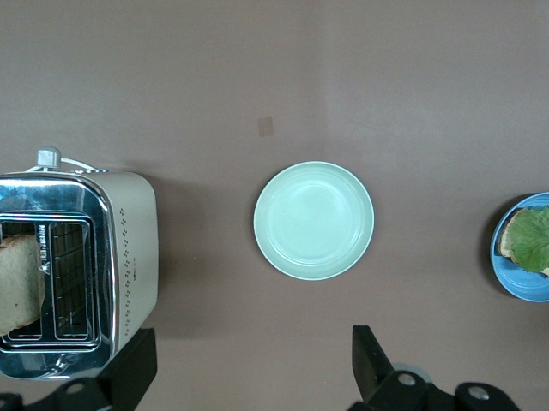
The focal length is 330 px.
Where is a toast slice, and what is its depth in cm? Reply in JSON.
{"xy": [21, 278], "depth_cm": 37.3}
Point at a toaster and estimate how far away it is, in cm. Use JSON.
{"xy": [90, 216], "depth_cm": 36.9}
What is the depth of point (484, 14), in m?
0.540
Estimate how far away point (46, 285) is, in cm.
37.8
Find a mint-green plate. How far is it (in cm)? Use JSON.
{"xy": [313, 217], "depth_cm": 56.3}
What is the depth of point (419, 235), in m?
0.584
